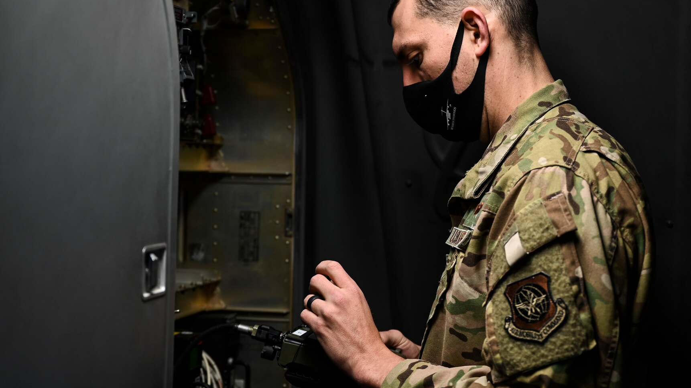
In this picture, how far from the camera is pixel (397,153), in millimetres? ~1412 mm
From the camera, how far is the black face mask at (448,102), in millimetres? ~1039 mm
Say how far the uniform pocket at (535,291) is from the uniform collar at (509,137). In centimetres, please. ~23.0 cm
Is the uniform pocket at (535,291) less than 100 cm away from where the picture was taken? Yes
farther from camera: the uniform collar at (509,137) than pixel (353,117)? No
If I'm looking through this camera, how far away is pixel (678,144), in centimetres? ~123.5 cm
